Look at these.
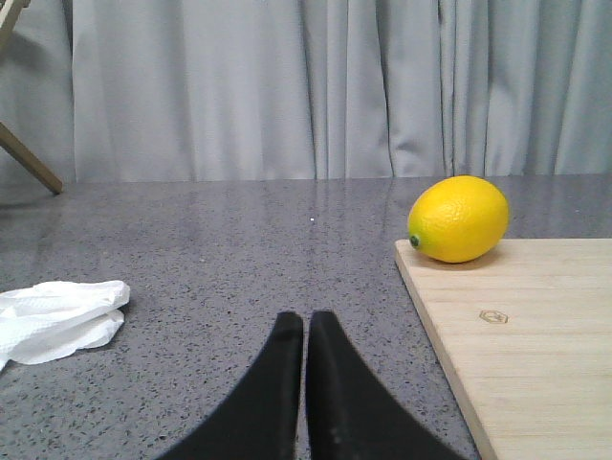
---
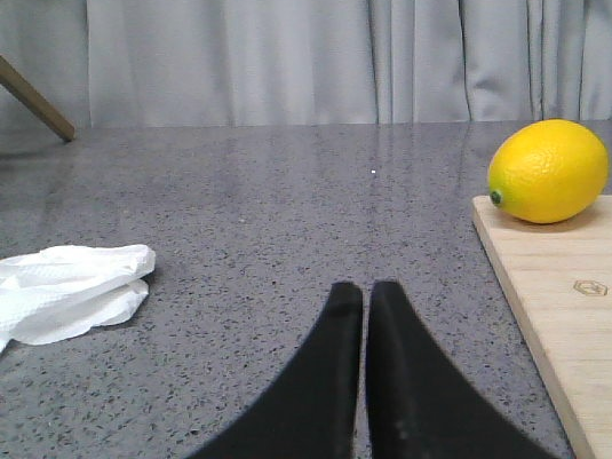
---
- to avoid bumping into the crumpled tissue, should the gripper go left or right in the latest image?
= right
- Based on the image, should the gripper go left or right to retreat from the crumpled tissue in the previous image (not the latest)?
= right
